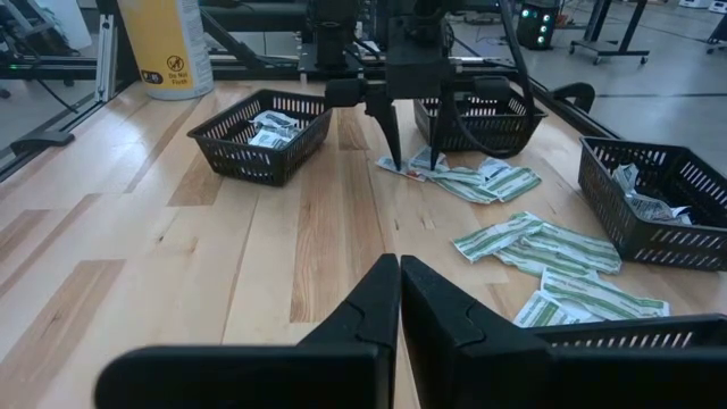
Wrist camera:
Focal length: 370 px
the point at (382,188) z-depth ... 0.409 m
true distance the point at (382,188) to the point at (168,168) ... 0.254 m
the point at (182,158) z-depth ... 0.449 m
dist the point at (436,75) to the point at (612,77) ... 3.836 m
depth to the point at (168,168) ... 0.428 m
